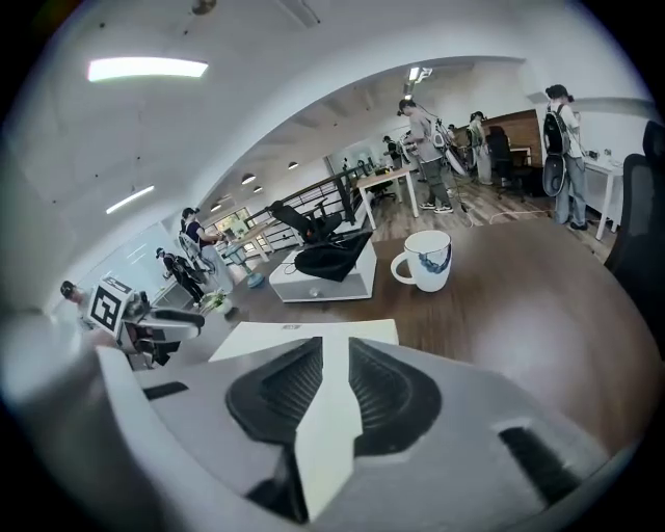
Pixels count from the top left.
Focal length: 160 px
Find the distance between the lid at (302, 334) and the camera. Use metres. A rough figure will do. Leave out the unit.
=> 0.22
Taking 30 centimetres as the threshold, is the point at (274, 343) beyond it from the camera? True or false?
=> False
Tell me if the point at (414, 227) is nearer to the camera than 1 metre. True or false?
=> False
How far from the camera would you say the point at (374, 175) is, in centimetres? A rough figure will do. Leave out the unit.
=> 264
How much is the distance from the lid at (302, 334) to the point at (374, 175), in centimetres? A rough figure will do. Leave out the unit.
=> 307
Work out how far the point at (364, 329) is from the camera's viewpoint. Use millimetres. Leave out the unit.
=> 187
